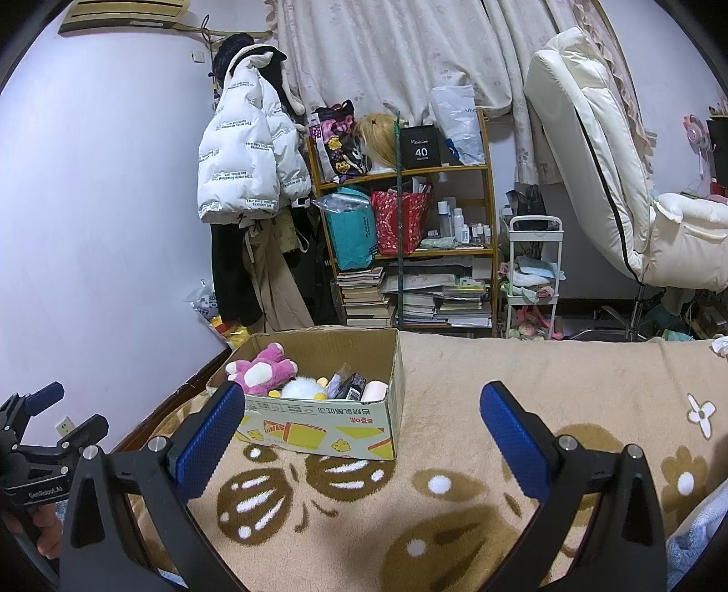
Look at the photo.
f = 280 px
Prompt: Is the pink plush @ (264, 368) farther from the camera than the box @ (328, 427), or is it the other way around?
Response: the pink plush

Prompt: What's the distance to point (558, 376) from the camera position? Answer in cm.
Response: about 36.5 centimetres

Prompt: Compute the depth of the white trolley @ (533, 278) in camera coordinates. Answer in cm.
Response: about 84.5 centimetres

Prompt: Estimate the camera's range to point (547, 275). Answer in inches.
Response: about 33.2 inches

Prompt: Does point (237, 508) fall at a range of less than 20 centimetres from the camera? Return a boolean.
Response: false

